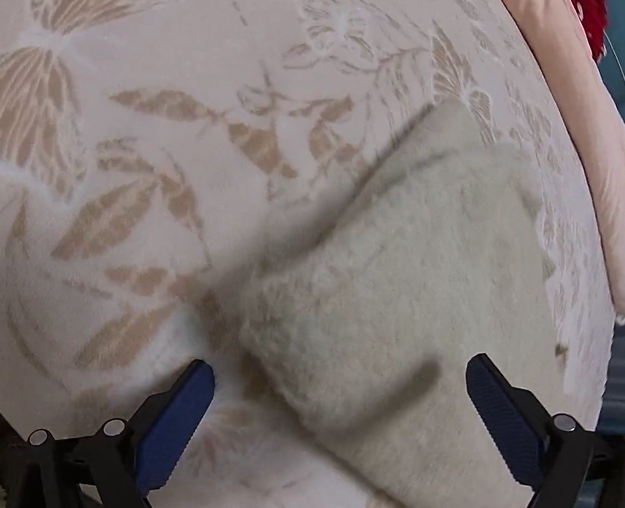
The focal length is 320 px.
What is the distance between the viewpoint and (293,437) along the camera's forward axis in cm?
11.9

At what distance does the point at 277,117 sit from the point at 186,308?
0.086m

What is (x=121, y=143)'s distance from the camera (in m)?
0.092

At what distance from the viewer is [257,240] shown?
12.0 centimetres

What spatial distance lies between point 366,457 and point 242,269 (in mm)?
106

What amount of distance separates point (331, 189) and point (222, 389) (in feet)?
0.315

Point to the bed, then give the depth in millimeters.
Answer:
(133, 190), 95 millimeters

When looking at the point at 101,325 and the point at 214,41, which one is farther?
the point at 214,41

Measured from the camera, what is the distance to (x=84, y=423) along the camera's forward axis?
7.8 cm

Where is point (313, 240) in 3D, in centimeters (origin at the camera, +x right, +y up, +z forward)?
(0.0, 0.6, 13.3)

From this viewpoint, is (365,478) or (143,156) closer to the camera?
(143,156)

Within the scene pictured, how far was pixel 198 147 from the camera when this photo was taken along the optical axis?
0.109 meters

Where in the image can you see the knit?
(391, 293)

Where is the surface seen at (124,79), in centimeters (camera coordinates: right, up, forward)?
(-7.3, 6.7, 9.2)

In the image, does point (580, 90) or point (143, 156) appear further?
point (580, 90)

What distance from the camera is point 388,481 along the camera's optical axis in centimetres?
13.5

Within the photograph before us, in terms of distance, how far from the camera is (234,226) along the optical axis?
115mm

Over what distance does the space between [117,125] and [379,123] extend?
5.28 inches

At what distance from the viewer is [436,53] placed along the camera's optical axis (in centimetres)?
22.3
